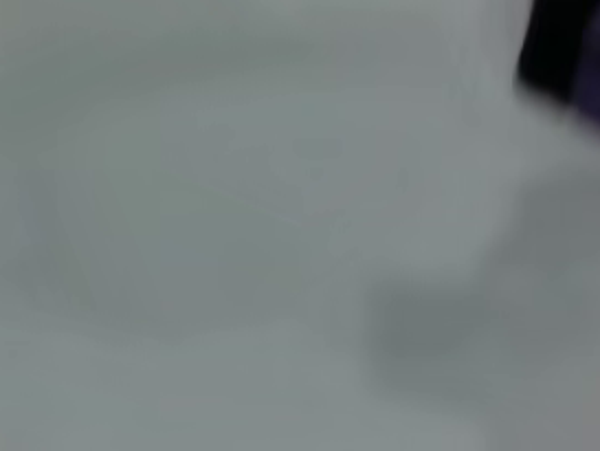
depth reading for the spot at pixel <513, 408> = 9 inches.
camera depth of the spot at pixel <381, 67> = 9 inches.
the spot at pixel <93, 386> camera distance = 10 inches.
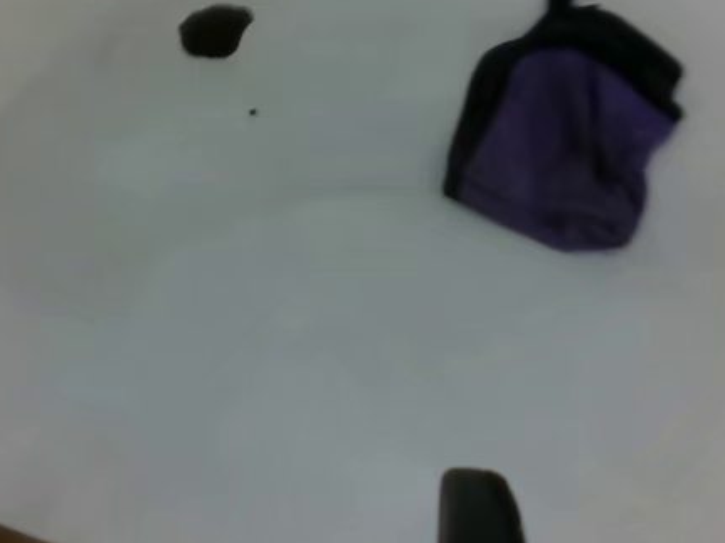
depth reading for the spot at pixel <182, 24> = 22 inches.
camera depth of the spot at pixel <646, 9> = 22 inches.
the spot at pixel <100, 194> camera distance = 21 inches.
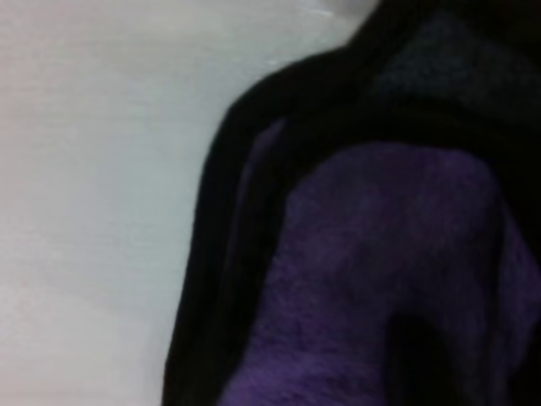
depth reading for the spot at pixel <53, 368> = 6 inches.
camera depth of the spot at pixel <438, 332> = 4 inches.
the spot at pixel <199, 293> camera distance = 5 inches.
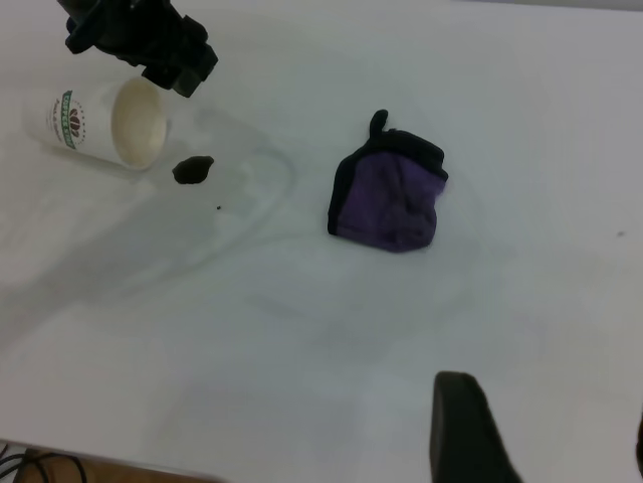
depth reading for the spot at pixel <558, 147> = 24 inches.
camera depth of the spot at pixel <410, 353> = 20 inches.
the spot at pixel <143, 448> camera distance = 18 inches.
